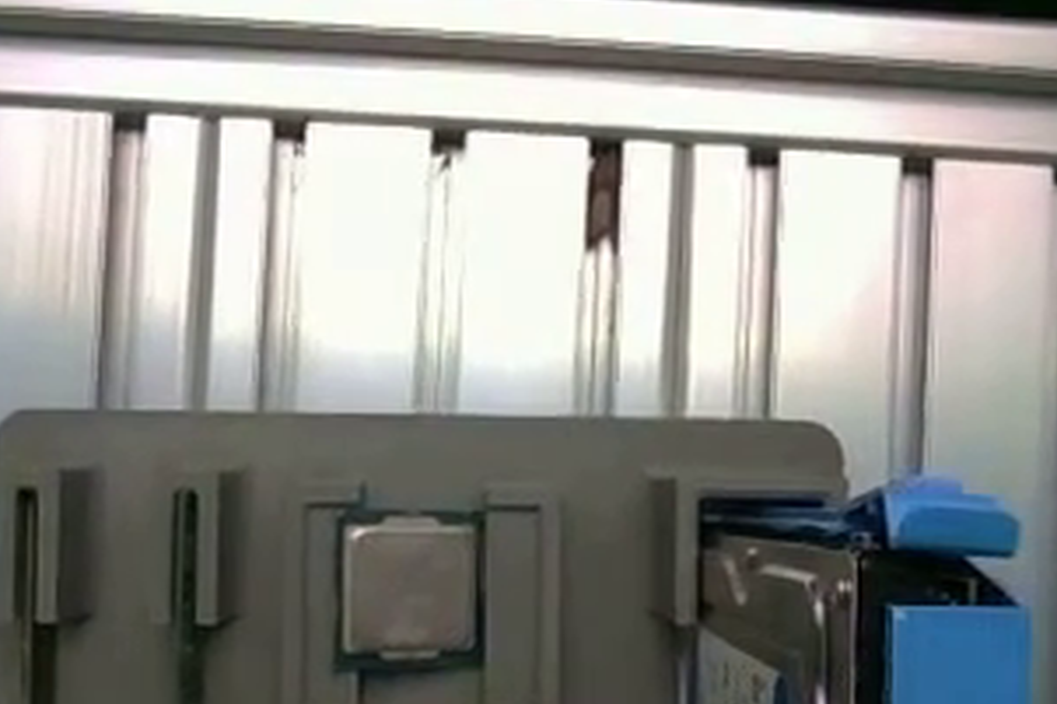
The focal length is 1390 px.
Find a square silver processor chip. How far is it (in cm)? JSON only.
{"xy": [404, 562], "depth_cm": 32.9}
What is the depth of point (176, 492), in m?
0.313
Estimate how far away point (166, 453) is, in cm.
33.5
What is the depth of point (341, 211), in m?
0.348
